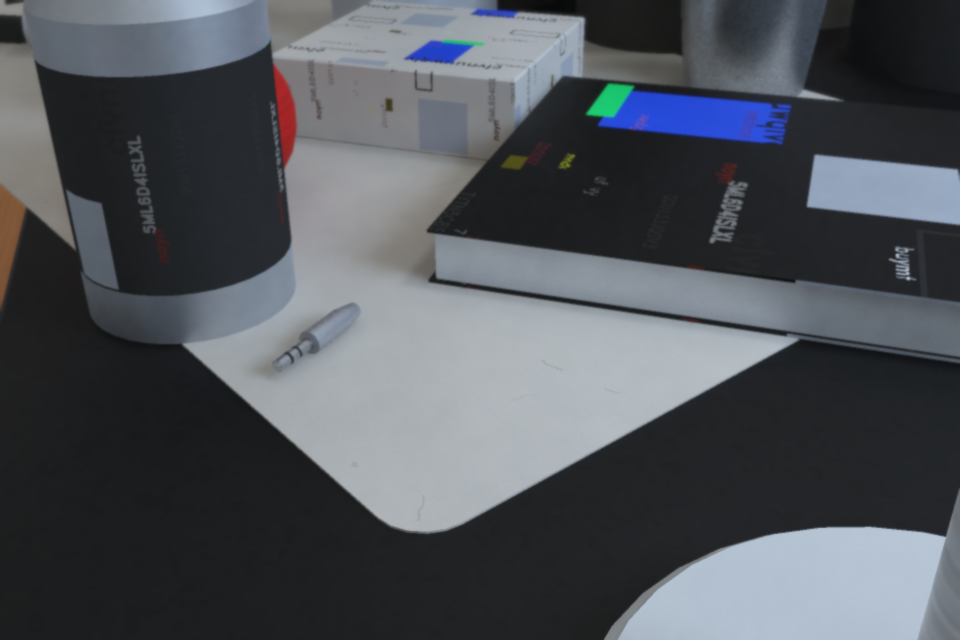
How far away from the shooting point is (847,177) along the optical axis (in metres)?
0.34

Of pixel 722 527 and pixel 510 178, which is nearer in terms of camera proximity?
pixel 722 527

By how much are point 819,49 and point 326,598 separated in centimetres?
43.8

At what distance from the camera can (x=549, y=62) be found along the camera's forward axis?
16.72 inches

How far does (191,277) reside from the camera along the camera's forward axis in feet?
0.91

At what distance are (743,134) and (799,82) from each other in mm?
108

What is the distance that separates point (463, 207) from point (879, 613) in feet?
0.59

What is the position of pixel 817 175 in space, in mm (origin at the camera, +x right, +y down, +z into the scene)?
(111, -47, 344)

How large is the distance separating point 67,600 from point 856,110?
1.072ft

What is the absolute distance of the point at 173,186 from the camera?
0.27 m

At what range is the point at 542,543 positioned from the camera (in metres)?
0.22

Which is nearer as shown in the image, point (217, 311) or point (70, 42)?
point (70, 42)

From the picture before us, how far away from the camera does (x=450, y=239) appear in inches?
12.21

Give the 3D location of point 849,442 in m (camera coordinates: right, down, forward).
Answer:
(0.087, 0.029, 0.248)

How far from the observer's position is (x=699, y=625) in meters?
0.18

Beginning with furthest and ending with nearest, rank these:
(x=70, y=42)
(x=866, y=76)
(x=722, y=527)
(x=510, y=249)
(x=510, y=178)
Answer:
(x=866, y=76) > (x=510, y=178) > (x=510, y=249) > (x=70, y=42) > (x=722, y=527)

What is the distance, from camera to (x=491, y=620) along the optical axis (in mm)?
200

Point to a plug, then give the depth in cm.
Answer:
(319,335), 28.0 cm
